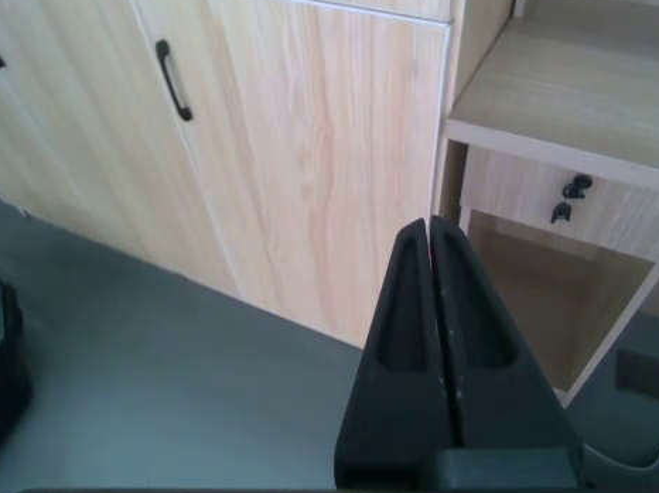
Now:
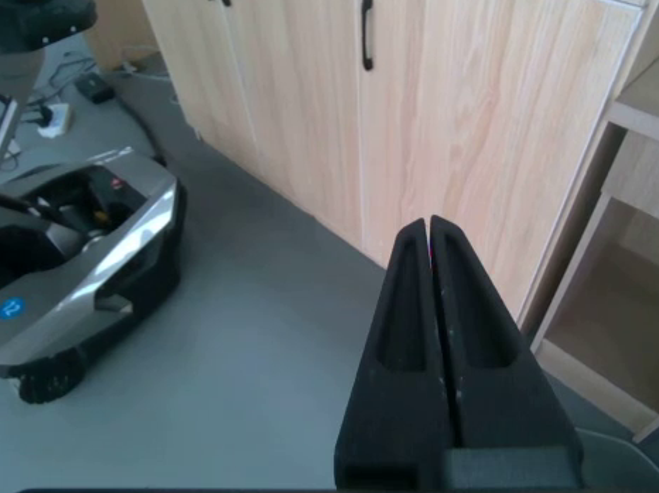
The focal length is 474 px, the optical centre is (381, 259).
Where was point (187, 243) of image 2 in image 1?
[31, 347]
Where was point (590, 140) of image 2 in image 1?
[435, 159]
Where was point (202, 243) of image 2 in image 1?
[54, 339]
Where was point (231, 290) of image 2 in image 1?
[101, 386]
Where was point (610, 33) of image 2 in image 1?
[424, 52]
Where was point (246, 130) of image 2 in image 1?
[74, 199]
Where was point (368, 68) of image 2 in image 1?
[186, 118]
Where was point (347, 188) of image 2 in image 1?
[206, 243]
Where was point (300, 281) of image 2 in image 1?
[182, 353]
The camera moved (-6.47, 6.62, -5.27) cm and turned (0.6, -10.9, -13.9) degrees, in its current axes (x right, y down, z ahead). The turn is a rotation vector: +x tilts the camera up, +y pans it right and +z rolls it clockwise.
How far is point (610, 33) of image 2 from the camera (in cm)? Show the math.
In image 1: (424, 52)
Lens distortion: small
Without the rotation = (424, 52) rotated by (-0.6, 10.9, 13.9) degrees = (567, 77)
Shift in y = 77 - 33 = 44 px
Pixels from centre = 77 - 259 = -182 px
Depth = (focal length * move down - pixels from centre * move ahead) / shift = (474 * 6.62 - (-182) * (-5.27)) / 44 = (3137.88 - 959.14) / 44 = 2178.74 / 44 = 49.5 cm
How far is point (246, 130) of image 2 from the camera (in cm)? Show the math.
In image 1: (74, 199)
Lens distortion: small
Without the rotation = (74, 199) rotated by (-0.6, 10.9, 13.9) degrees = (209, 154)
Shift in x = 209 - 246 = -37 px
Pixels from centre = 209 - 381 = -172 px
Depth = (focal length * move right - pixels from centre * move ahead) / shift = (474 * (-6.47) - (-172) * (-5.27)) / (-37) = (-3066.78 - 906.44) / (-37) = -3973.22 / (-37) = 107.4 cm
